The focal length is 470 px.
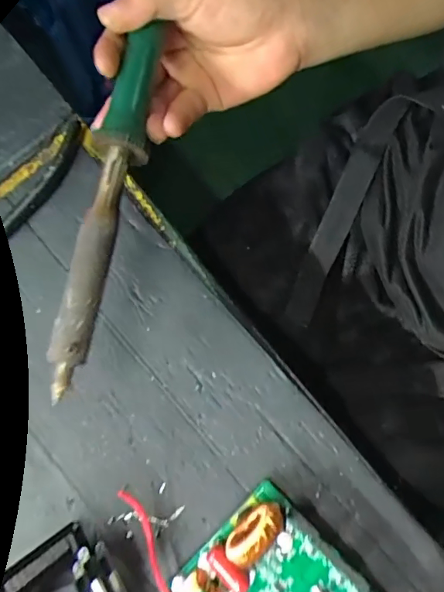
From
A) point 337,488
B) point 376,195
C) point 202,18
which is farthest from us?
point 376,195

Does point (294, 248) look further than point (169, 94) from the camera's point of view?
Yes

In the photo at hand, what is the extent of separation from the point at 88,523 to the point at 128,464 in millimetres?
42

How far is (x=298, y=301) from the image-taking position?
41.1cm

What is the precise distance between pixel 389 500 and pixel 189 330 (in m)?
0.166

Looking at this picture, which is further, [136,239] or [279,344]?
[279,344]

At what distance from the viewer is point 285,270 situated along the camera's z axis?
1.339ft

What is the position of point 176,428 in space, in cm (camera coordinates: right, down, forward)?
(-2.9, 8.6, 30.9)

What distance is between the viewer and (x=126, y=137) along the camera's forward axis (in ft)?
0.834

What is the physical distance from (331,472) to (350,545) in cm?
4.4

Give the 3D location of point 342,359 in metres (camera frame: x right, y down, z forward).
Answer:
(0.103, 0.054, 0.404)

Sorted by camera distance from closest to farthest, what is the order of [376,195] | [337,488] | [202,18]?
[202,18], [337,488], [376,195]

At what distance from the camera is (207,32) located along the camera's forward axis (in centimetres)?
27.8

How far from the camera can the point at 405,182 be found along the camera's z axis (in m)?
0.365

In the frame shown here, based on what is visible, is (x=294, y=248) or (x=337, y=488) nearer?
(x=337, y=488)

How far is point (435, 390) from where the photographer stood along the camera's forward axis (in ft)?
1.240

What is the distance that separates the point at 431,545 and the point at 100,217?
27.9cm

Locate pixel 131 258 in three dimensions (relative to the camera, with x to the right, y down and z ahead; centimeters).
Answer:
(-6.2, -2.6, 32.6)

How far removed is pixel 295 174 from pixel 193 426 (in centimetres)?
23.3

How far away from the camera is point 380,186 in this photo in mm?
377

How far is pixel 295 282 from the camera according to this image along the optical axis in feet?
1.342

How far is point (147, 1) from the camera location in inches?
10.10

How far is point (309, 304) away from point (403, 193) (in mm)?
119
